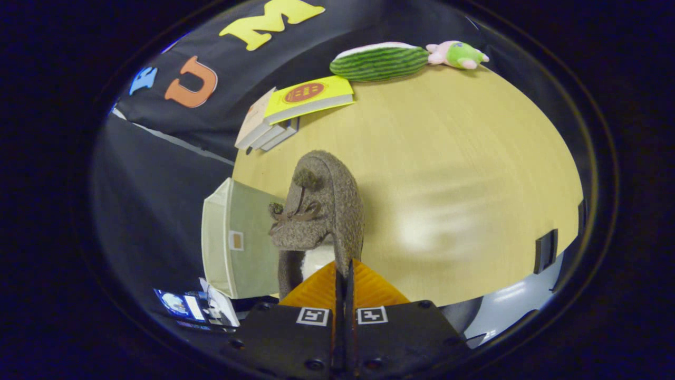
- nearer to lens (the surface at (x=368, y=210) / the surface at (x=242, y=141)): surface at (x=368, y=210)
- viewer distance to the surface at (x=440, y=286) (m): 0.21
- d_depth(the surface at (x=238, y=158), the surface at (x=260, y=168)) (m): 0.19
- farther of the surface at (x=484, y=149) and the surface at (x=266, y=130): surface at (x=266, y=130)
